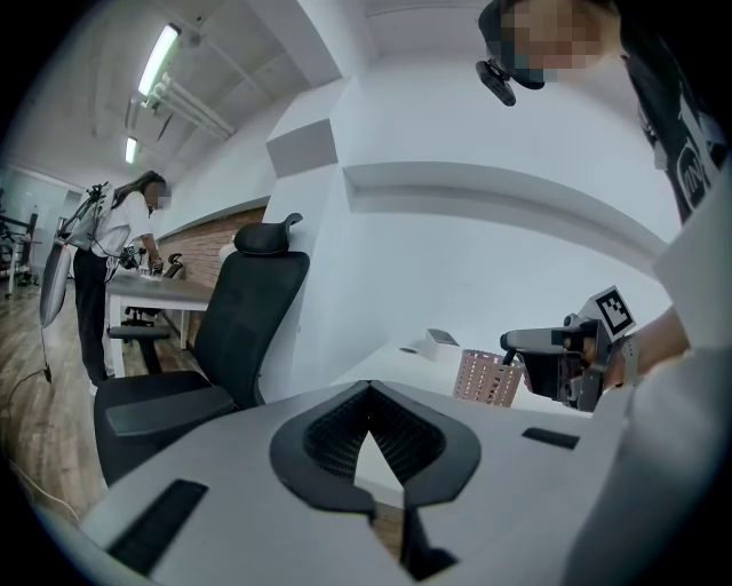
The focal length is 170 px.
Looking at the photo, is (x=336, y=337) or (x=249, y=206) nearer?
(x=336, y=337)

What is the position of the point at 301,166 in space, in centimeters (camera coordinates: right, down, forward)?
(-32.3, -62.8, 70.9)

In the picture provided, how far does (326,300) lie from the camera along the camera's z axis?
757 mm

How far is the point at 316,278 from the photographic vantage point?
0.665m

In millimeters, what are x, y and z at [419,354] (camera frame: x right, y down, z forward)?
(180, 210, 562)

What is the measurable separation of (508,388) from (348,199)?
88.3cm

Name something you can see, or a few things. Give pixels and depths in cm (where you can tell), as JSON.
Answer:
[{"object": "person", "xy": [108, 258]}, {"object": "small white box", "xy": [439, 339]}, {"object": "white table", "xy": [395, 362], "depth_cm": 46.8}, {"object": "black office chair", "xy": [246, 331], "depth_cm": 46.8}, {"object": "pink mesh pen holder", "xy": [487, 379]}]

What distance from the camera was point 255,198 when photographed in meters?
0.919

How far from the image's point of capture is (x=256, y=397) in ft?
1.358

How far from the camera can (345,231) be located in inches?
31.50

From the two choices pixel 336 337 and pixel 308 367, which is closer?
pixel 308 367

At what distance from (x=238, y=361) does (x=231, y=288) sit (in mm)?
278

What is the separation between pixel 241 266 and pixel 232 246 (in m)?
0.492

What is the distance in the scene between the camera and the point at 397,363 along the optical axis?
18.12 inches

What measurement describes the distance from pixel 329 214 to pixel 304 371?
672 millimetres

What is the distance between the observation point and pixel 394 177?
692mm

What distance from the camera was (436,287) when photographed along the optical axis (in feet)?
2.177

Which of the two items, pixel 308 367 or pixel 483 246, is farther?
pixel 308 367
